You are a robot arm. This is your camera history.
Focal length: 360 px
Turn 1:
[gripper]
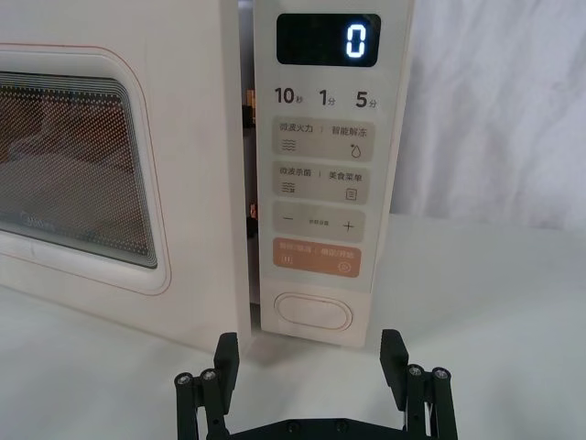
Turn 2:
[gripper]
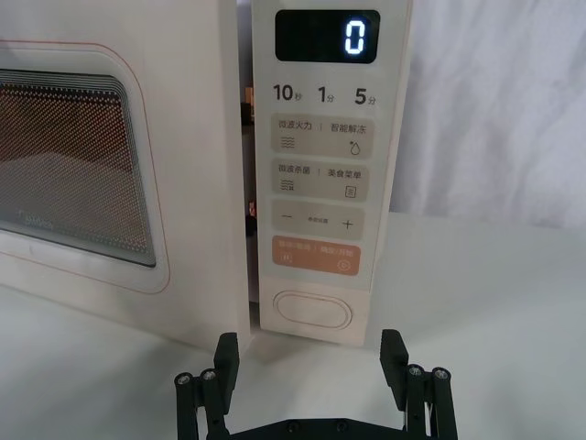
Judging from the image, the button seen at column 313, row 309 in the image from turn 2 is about 5.7 cm long.
